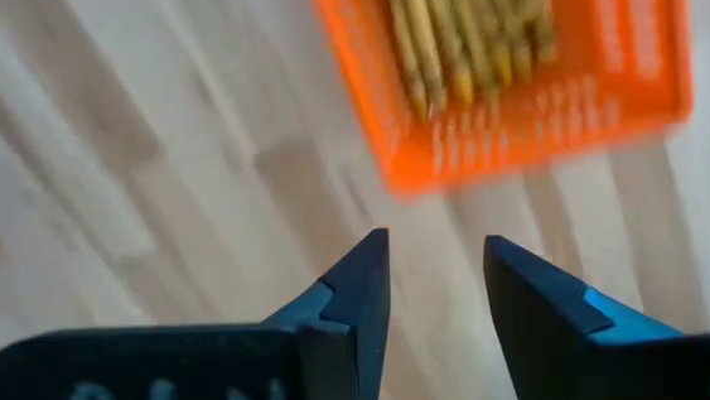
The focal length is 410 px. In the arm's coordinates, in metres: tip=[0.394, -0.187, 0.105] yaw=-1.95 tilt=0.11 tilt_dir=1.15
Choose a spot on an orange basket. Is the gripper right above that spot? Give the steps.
Orange basket: at (604, 97)
Going straight down, the gripper lands at: (451, 176)
Gap right in the picture ≈ 0.060 m
Gap up in the picture ≈ 0.029 m
Picture right, in the arm's axes = (cos(yaw), sin(yaw)) = (cos(-1.95), sin(-1.95)) = (-0.370, -0.929)
Picture up, in the arm's axes = (-sin(yaw), cos(yaw)) = (0.929, -0.370)
Move = gap right × picture right + gap up × picture up = 0.060 × (-0.370, -0.929) + 0.029 × (0.929, -0.370) = (0.005, -0.066) m
New position = tip + move = (0.394, -0.187) + (0.005, -0.066) = (0.399, -0.253) m
Length of the move = √(0.005² + (-0.066)²) = 0.066 m
Lined up (within 0.02 m)? 0.066 ≥ 0.02, so no
